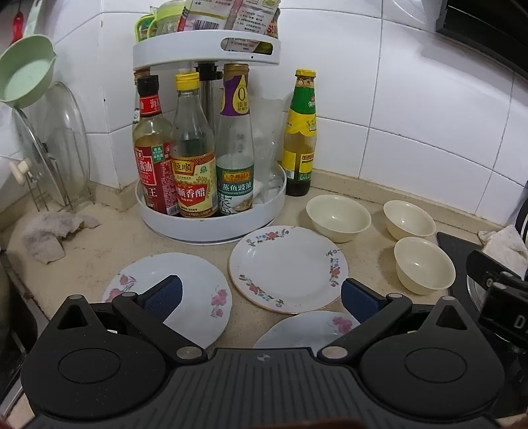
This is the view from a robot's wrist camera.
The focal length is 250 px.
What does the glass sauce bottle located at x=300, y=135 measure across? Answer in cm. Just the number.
6.3

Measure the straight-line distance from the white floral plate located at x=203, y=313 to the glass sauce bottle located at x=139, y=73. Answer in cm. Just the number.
37.6

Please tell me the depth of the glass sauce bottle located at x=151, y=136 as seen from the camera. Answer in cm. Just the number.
30.6

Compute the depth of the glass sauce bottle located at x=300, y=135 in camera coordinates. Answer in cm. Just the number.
45.2

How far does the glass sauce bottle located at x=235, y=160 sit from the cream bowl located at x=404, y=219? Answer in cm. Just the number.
35.8

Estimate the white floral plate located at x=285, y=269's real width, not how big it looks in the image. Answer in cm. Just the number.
17.2

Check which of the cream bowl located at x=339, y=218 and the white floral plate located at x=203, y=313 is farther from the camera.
cream bowl

